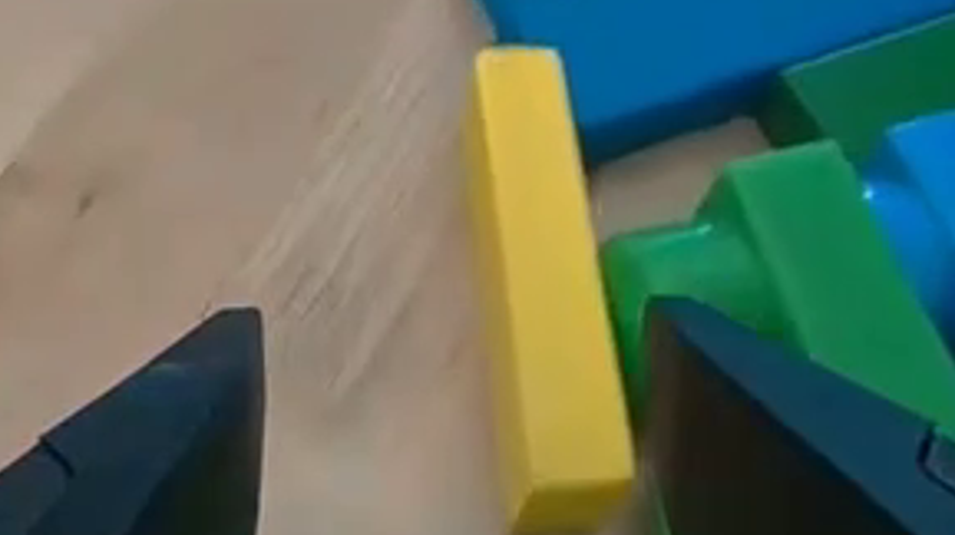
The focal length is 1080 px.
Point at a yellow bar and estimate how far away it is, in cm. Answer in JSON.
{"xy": [566, 444], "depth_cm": 14.3}
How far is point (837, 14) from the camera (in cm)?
19.4
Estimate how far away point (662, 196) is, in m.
0.190
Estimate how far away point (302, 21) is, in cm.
20.9
